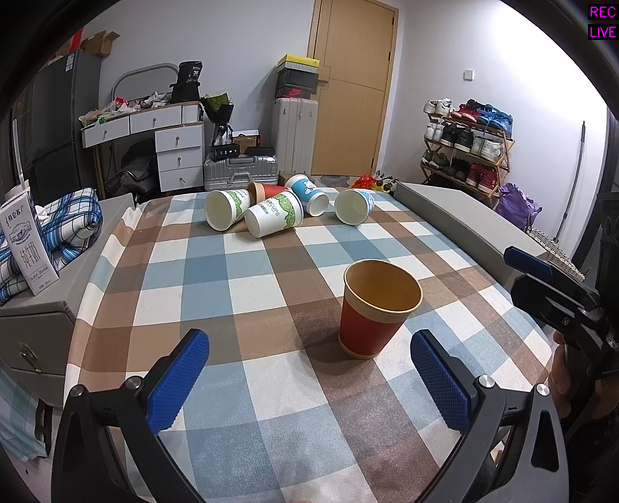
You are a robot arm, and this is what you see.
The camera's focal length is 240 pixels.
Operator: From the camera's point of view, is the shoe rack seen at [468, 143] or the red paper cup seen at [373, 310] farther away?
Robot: The shoe rack.
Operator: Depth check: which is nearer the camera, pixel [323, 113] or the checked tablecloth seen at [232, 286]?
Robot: The checked tablecloth seen at [232, 286].
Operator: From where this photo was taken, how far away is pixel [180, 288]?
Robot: 0.9 feet.
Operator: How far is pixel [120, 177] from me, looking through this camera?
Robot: 4.1 feet.
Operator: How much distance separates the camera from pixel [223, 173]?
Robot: 4.3 feet.
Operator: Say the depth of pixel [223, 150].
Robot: 4.1 feet.
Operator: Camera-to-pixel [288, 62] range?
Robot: 4.0 feet.
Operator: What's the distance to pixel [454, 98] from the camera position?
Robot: 4.2 feet.
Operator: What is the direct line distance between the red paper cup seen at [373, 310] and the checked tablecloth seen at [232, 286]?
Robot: 0.6 feet.
